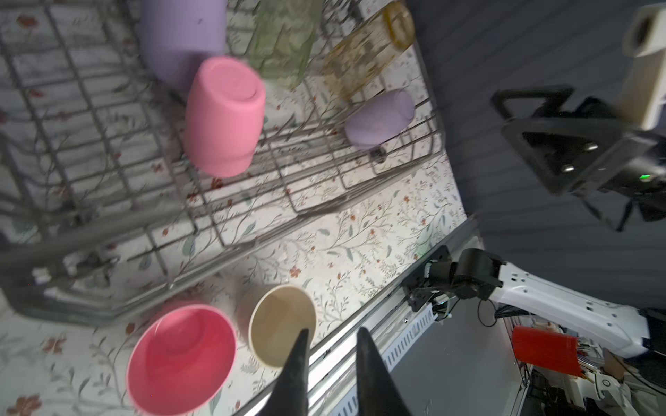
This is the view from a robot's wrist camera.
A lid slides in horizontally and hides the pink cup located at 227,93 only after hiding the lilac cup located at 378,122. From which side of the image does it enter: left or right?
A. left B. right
B
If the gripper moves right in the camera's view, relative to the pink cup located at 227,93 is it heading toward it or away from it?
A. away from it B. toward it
A
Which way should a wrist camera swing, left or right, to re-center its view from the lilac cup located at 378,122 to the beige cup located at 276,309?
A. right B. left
B
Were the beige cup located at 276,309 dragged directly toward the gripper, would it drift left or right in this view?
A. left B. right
B
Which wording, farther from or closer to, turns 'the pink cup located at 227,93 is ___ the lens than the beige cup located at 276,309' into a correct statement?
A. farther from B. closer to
B
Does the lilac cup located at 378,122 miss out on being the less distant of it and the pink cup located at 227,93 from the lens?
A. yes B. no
A
